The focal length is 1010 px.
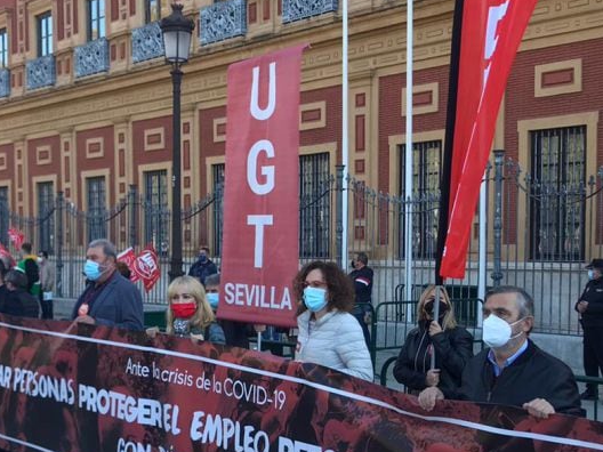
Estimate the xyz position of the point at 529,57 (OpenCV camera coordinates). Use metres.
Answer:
(3.55, -2.61, 16.10)

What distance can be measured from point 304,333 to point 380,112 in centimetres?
1334

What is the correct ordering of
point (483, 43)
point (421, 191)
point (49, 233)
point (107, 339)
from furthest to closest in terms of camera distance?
point (49, 233) > point (421, 191) > point (107, 339) > point (483, 43)

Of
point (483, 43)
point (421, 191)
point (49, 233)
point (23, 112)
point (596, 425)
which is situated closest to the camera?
point (596, 425)

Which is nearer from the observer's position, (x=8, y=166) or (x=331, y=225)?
(x=331, y=225)

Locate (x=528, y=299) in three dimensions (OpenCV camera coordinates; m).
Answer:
(0.97, 0.32, 4.33)

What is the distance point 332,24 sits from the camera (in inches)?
758

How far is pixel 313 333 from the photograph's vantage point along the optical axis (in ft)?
18.1

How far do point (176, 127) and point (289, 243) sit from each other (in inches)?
288

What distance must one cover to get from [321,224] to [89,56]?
1073cm

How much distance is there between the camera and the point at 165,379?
6134 millimetres

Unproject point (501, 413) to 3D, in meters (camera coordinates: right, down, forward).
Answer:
(0.81, 0.76, 4.04)

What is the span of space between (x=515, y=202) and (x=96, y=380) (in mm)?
9645

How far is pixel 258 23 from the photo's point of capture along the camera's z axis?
21.1 m

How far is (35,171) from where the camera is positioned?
2832 cm

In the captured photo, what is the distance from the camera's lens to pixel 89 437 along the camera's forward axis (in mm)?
6816

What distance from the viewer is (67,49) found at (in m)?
27.0

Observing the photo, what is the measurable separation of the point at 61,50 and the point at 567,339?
18.2m

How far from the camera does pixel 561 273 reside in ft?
42.3

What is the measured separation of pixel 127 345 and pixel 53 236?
20.2m

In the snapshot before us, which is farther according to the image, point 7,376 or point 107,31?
point 107,31

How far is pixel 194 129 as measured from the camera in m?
22.9

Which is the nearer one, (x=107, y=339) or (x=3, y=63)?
(x=107, y=339)
